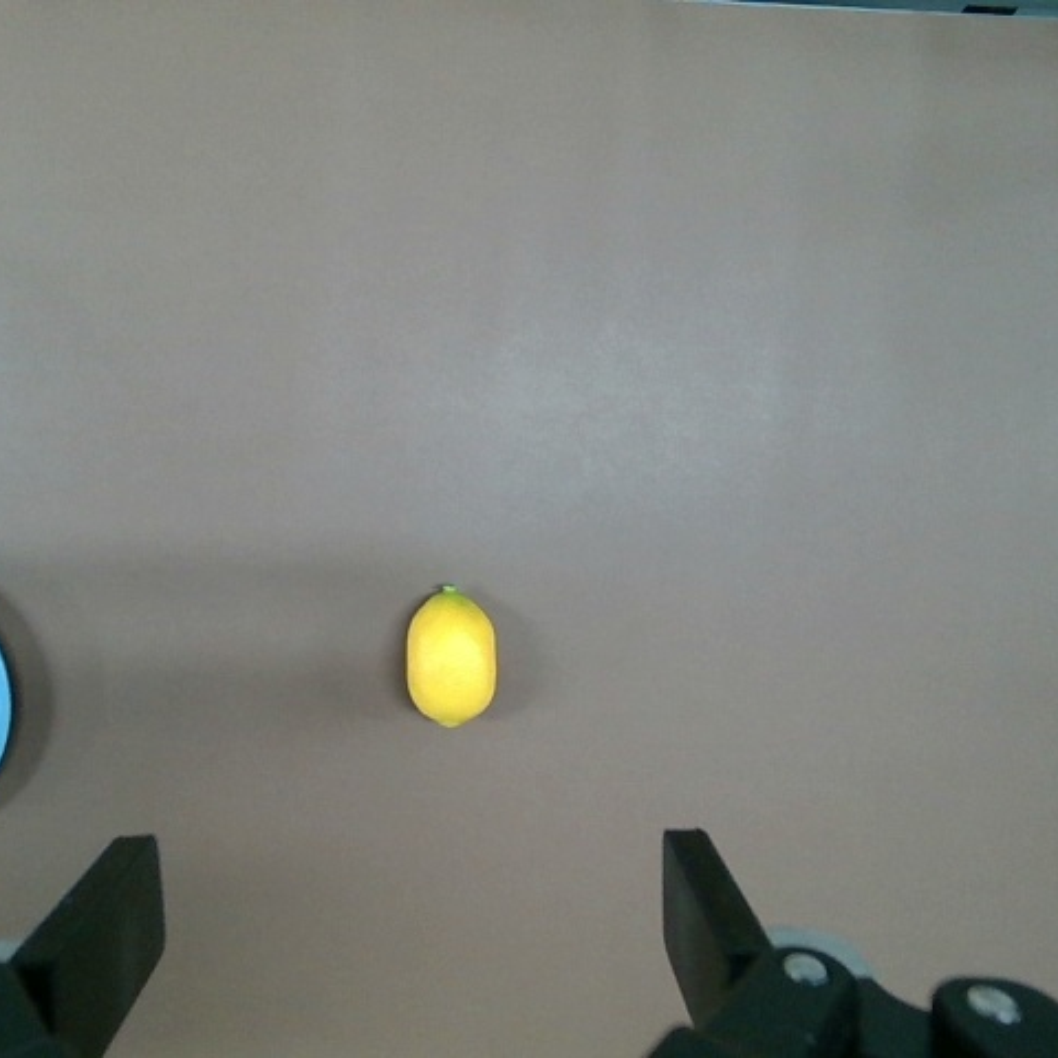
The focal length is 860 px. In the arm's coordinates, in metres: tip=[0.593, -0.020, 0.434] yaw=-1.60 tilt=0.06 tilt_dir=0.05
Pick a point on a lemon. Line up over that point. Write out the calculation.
Lemon: at (452, 633)
Going straight down, the gripper lands at: (452, 583)
Error right in the picture ≈ 0.001 m
Error up in the picture ≈ -0.026 m
Picture right, in the arm's axes = (cos(yaw), sin(yaw)) = (cos(-1.60), sin(-1.60)) = (-0.029, -1.000)
Picture up, in the arm's axes = (-sin(yaw), cos(yaw)) = (1.000, -0.029)
Move = error right × picture right + error up × picture up = 0.001 × (-0.029, -1.000) + (-0.026) × (1.000, -0.029) = (-0.026, 0.000) m
Target = tip + move = (0.593, -0.020) + (-0.026, 0.000) = (0.567, -0.020) m
Distance to move = √((-0.026)² + 0.000²) = 0.026 m
Already lined up (within 0.02 m)? 0.026 ≥ 0.02, so no
